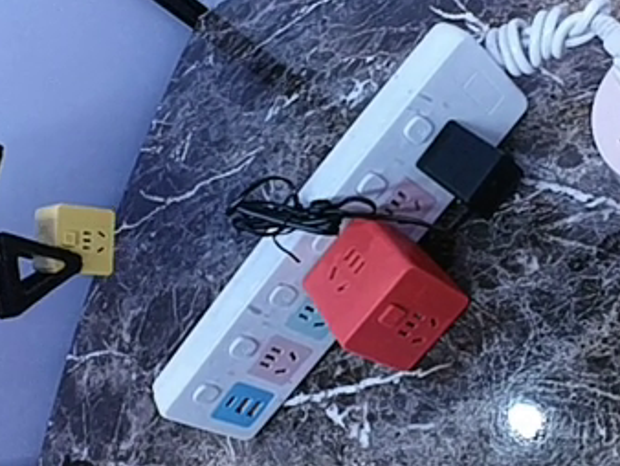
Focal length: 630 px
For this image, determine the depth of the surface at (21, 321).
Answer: 73.1 centimeters
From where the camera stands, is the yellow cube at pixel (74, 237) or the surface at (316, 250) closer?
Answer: the surface at (316, 250)
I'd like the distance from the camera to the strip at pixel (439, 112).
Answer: 34.6 centimeters
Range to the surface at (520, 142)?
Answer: 36.8 centimeters
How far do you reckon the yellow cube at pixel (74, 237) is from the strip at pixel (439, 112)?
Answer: 33.9 centimeters
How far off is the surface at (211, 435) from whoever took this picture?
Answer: 46.6 centimeters
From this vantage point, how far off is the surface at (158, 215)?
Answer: 68.7 centimeters
